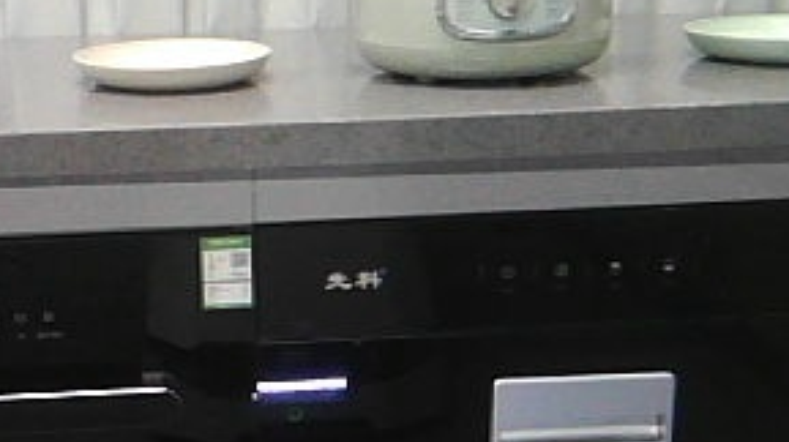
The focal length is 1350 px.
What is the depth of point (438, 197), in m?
1.155
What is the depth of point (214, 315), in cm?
117.9
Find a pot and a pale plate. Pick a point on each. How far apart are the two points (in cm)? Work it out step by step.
Pot: at (492, 4), depth ~ 119.7 cm
Pale plate: at (208, 72), depth ~ 125.4 cm
Difference in the image plane ~ 25.5 cm
Depth difference = 125.4 - 119.7 = 5.7 cm
Distance = sqrt(difference in the image plane**2 + depth difference**2) = sqrt(25.5**2 + 5.7**2) = 26.1 cm
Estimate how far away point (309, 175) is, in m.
1.143
